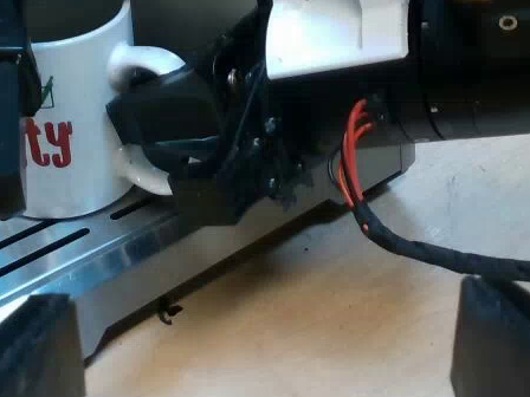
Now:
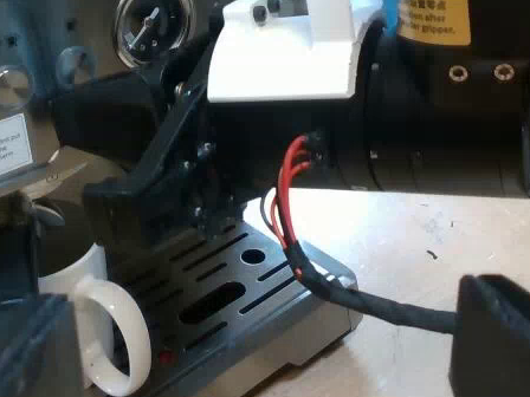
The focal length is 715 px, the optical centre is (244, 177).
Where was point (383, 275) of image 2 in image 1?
hidden
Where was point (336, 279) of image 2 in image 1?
hidden
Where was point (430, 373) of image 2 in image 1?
[490, 226]
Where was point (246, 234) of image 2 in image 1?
hidden
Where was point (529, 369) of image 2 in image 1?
on the gripper
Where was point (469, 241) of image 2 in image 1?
out of view
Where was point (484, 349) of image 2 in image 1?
on the gripper
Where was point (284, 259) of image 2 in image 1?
hidden
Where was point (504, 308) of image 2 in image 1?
on the gripper
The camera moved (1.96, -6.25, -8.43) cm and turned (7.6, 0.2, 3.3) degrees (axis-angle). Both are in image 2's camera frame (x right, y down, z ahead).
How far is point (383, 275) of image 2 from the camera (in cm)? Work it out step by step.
Match in image 1: hidden, so can't triangulate
Depth ≈ 61.6 cm
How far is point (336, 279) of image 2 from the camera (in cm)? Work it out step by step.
Match in image 1: hidden, so can't triangulate
Depth ≈ 52.0 cm
